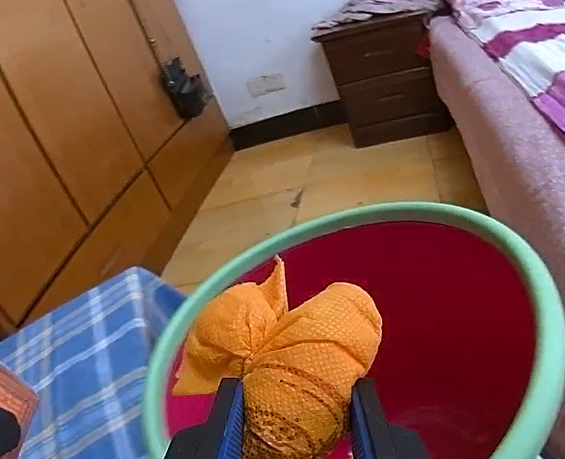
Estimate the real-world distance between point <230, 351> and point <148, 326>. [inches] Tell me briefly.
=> ~11 inches
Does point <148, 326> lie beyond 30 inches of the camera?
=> no
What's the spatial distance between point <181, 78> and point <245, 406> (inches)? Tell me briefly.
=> Just about 74 inches.
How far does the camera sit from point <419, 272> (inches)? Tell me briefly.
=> Depth: 12 inches.
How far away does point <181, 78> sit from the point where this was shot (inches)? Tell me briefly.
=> It's about 71 inches away.
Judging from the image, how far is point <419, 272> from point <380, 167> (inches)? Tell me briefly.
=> About 55 inches.
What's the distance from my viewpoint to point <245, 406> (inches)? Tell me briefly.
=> 4 inches from the camera.
